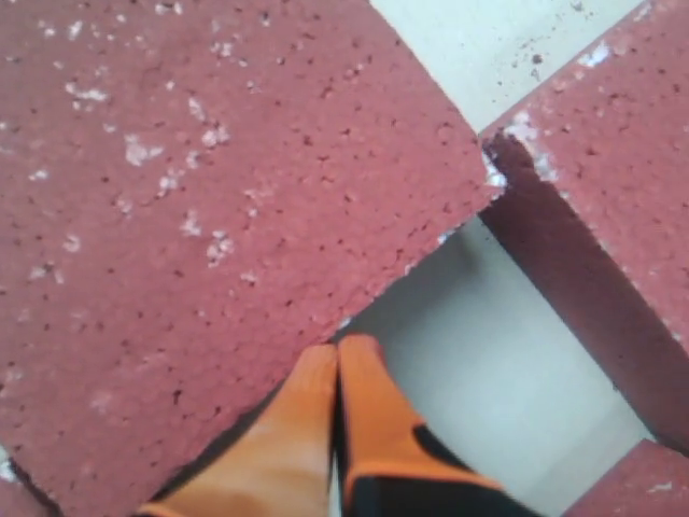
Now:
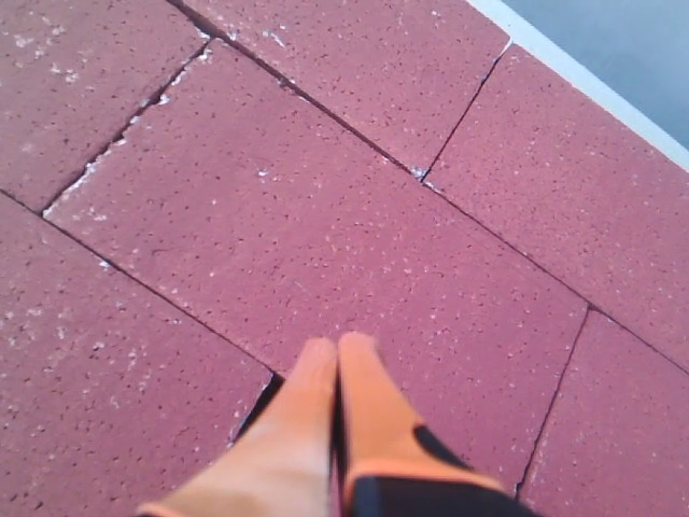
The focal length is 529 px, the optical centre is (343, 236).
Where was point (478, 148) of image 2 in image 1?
out of view
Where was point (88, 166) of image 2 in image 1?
out of view
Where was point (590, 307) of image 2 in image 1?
out of view
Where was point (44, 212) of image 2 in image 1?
out of view
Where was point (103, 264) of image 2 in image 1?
out of view
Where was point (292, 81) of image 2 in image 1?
out of view
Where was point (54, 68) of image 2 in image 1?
out of view
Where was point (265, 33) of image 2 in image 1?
out of view
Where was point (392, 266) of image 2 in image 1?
out of view
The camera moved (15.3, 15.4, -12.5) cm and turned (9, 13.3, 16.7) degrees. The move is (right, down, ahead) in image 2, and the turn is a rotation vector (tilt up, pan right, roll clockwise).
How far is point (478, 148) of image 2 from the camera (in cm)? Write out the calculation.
Same point in image 1: out of view, so can't triangulate
Depth: about 28.8 cm
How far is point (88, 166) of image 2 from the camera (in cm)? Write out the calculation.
Same point in image 1: out of view, so can't triangulate
Depth: about 22.8 cm
